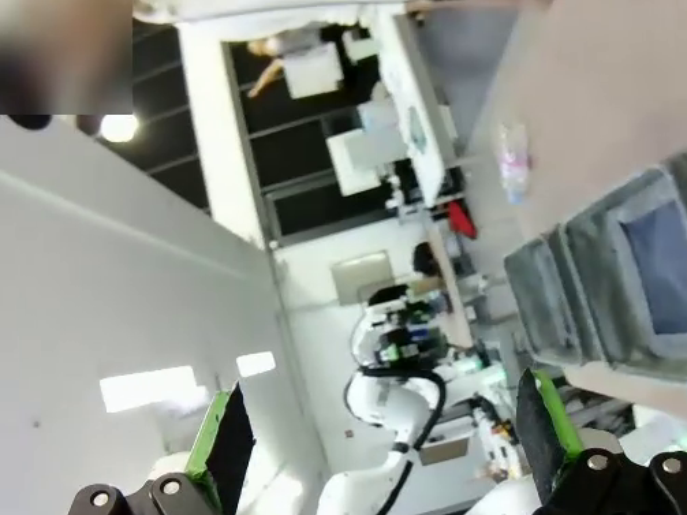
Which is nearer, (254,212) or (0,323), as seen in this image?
(0,323)

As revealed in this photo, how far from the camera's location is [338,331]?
5.425 meters

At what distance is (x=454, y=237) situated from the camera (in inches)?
183.77

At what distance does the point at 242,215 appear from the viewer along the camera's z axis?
17.913 feet

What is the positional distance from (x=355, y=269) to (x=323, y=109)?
1969 millimetres

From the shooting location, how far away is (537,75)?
0.745m

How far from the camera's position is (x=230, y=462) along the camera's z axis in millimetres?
118

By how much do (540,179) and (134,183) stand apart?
2.831m

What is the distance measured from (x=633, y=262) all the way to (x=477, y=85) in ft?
11.272

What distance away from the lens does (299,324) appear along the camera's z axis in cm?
545.7

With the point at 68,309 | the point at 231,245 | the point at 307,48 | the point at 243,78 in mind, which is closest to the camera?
the point at 68,309

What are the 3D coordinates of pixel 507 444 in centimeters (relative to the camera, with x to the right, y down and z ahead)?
(81.8, 94.4, 231.5)

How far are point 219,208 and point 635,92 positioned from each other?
530.4 cm

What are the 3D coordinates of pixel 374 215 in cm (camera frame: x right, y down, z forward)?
(35.1, -47.7, 563.1)

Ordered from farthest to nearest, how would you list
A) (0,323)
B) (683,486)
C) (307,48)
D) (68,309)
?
(307,48) > (68,309) > (0,323) > (683,486)

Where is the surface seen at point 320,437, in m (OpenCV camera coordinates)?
(-0.264, 1.958, 5.226)

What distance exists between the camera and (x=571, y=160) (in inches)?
28.41

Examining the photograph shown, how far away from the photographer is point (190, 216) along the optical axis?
384.9cm

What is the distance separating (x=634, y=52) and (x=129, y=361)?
2.578 meters

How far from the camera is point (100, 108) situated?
0.536 meters

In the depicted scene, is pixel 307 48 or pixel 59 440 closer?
pixel 59 440

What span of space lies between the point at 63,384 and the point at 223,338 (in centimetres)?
190.1
